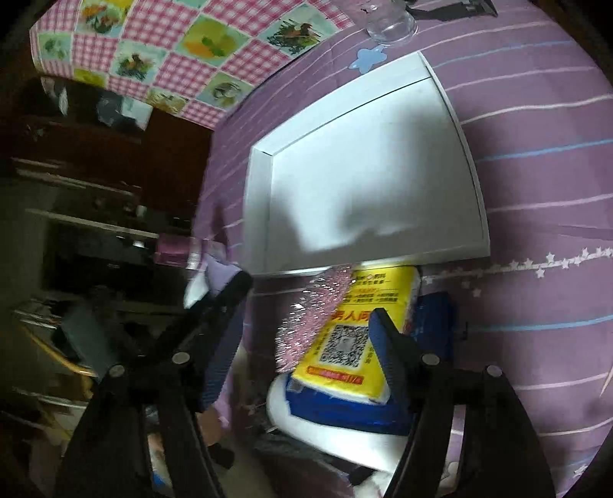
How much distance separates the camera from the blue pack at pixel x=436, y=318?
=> approximately 138 millimeters
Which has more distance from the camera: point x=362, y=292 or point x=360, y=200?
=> point x=360, y=200
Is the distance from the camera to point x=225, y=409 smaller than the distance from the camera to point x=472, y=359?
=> nope
